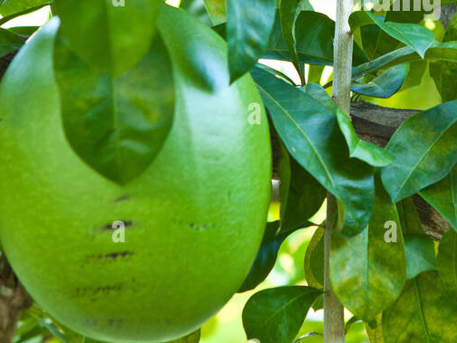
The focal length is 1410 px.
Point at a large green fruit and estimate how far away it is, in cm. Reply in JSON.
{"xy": [142, 220], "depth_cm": 75.7}
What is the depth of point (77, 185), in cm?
75.9
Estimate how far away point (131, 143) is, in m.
0.724
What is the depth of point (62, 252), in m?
0.764
